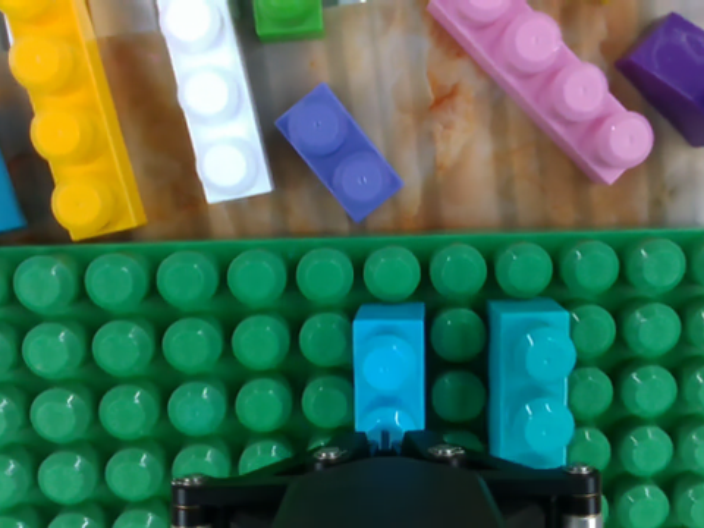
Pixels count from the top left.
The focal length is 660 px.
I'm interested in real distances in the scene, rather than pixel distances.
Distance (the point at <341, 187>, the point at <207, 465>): 6 inches
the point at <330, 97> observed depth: 12 inches
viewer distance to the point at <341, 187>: 12 inches
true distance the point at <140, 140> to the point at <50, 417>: 6 inches
